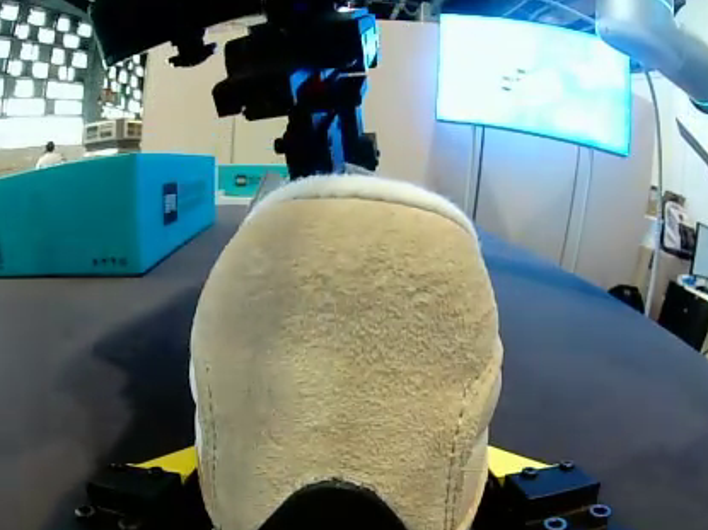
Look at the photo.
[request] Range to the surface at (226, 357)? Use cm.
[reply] 6
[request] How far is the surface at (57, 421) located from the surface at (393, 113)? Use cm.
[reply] 225
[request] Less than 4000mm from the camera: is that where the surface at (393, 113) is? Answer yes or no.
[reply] yes
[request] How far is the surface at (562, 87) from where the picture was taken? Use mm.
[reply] 1455
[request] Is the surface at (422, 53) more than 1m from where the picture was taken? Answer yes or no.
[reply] yes
